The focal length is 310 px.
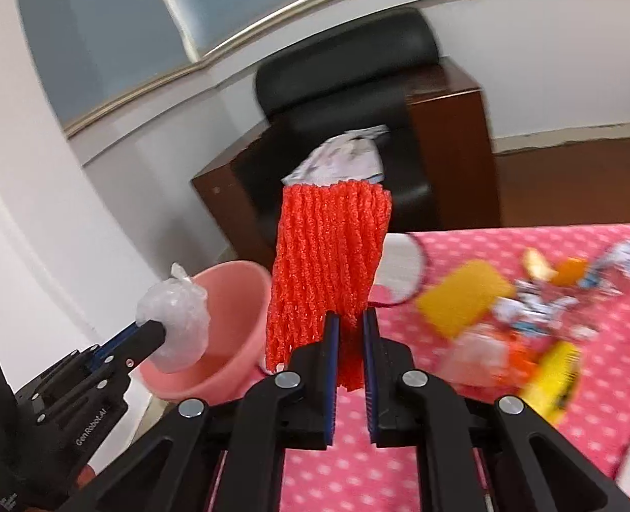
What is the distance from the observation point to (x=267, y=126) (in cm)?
113.2

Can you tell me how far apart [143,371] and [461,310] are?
1.257ft

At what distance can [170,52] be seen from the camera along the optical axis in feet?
4.032

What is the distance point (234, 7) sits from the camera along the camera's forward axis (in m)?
1.156

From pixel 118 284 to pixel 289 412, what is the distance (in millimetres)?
985

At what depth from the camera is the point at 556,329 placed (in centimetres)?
17.5

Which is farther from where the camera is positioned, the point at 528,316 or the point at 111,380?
the point at 528,316

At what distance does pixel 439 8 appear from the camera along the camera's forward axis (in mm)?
934

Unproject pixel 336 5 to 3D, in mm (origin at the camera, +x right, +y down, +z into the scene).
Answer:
(62, -1070, 1026)

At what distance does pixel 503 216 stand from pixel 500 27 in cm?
84.2

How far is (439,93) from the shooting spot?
61.2 centimetres

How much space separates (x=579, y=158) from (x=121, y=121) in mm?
2009

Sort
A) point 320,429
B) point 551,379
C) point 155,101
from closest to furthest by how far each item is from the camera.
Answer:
point 320,429 < point 551,379 < point 155,101

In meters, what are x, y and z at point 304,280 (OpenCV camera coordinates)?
(-0.004, 0.011, 0.135)

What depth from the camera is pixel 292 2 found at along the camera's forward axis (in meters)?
1.084

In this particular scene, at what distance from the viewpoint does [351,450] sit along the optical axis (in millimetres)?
214

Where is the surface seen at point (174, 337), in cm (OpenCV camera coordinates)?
(-10.1, 5.8, 20.3)

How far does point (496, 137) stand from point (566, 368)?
4.803 feet

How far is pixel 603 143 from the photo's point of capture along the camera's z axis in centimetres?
97.8

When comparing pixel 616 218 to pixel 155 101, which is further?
pixel 155 101

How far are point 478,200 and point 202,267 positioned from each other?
1.217 meters

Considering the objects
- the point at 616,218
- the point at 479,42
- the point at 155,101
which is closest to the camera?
the point at 616,218

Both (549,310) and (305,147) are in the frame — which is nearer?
(549,310)
